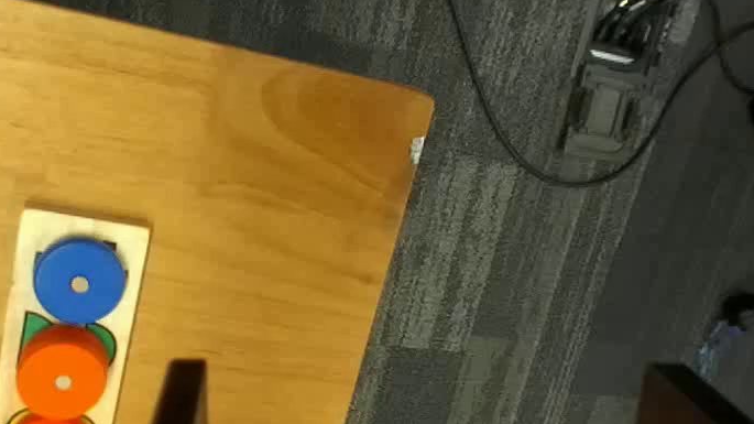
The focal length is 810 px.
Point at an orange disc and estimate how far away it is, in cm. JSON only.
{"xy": [63, 365], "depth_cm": 34.0}
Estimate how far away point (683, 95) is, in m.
1.43
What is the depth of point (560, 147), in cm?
140.2
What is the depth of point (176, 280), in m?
0.37
